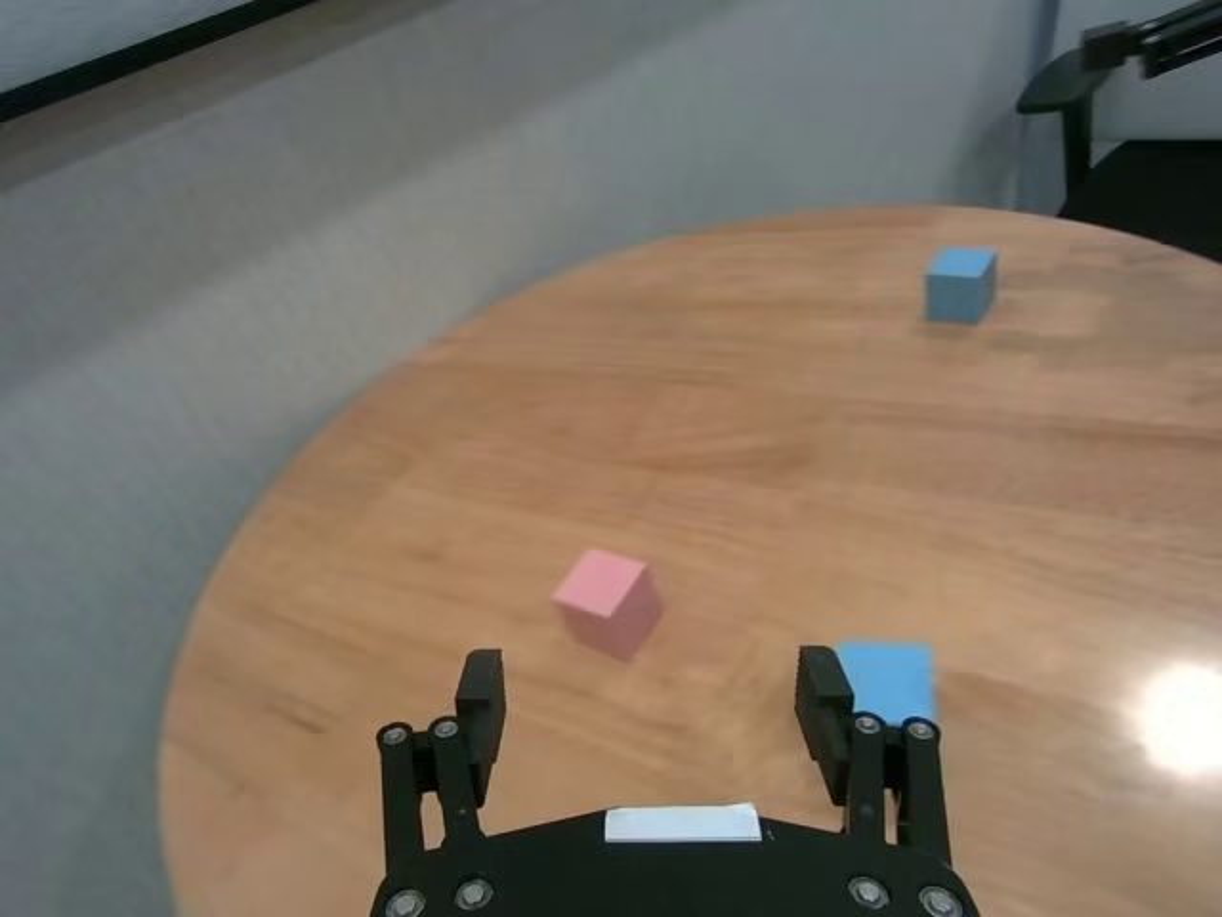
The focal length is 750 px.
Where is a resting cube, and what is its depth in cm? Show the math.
Location: (608, 600)
Endpoints: (570, 571), (650, 630)
Apparent span = sqrt((650 - 570)**2 + (630 - 571)**2) = 99 px
Actual span ~ 4.2 cm
Distance from the camera = focal length * actual span / apparent span = 750 * 4.2 / 99 = 31.8 cm
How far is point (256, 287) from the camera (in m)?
0.502
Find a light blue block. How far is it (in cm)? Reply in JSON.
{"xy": [888, 673], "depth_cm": 24.1}
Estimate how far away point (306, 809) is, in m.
0.301
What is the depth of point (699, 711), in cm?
28.5
